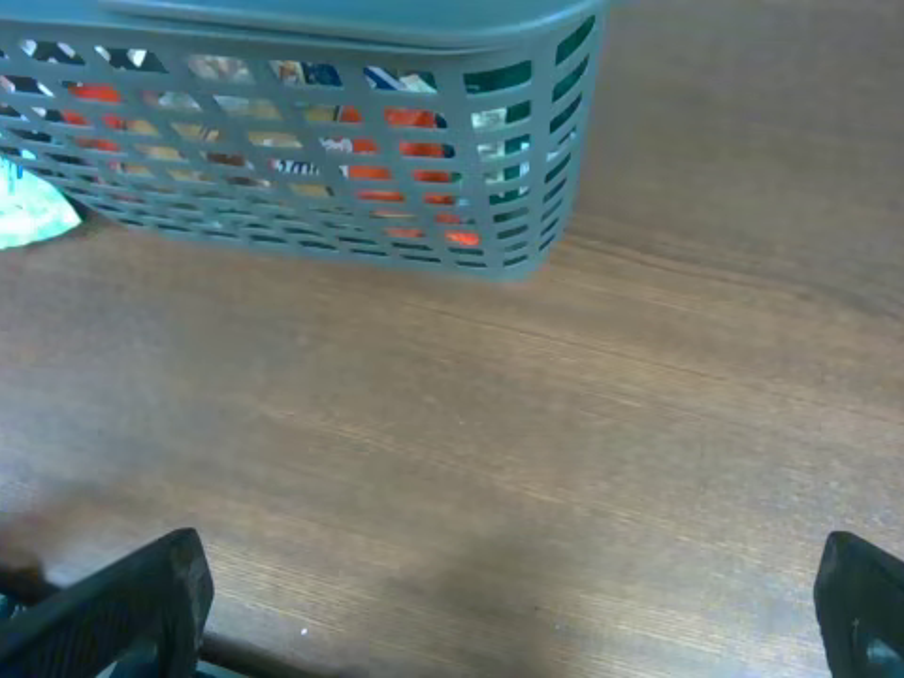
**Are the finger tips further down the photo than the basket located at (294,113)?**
Yes.

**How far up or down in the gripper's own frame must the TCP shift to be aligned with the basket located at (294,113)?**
2.0 inches up.

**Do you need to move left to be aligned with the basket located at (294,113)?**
Yes

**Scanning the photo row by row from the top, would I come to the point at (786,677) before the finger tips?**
No.

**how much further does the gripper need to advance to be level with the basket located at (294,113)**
Roughly 7.7 inches.

